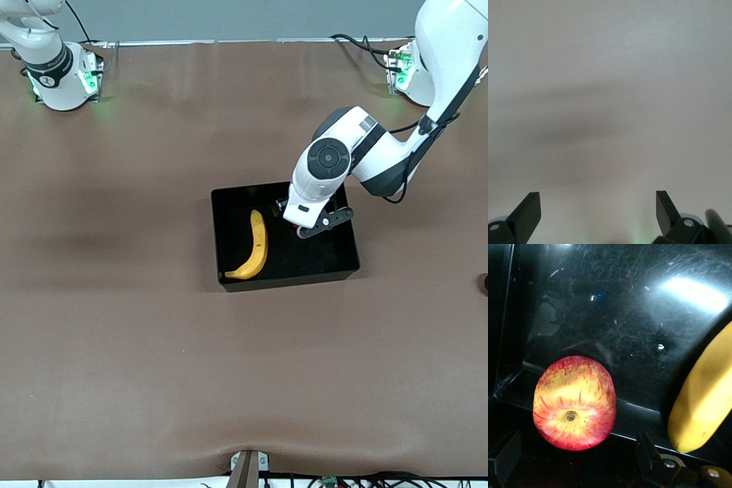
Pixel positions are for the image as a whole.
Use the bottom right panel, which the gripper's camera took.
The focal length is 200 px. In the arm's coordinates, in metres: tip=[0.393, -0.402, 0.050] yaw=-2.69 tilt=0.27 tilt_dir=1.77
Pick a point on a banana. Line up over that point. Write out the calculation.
Banana: at (716, 387)
Going straight down, the gripper lands at: (578, 442)
Gap right in the image ≈ 0.111 m
Gap up in the image ≈ 0.045 m
Image right, in the arm's axes = (cos(yaw), sin(yaw)) = (cos(-2.69), sin(-2.69)) = (-0.900, -0.436)
Image up, in the arm's axes = (-sin(yaw), cos(yaw)) = (0.436, -0.900)
Move = gap right × image right + gap up × image up = 0.111 × (-0.900, -0.436) + 0.045 × (0.436, -0.900) = (-0.080, -0.089) m
Target = tip + move = (0.393, -0.402) + (-0.080, -0.089) = (0.313, -0.491) m
Length of the move = √((-0.080)² + (-0.089)²) = 0.120 m
Lined up already (within 0.02 m)? 0.120 ≥ 0.02, so no
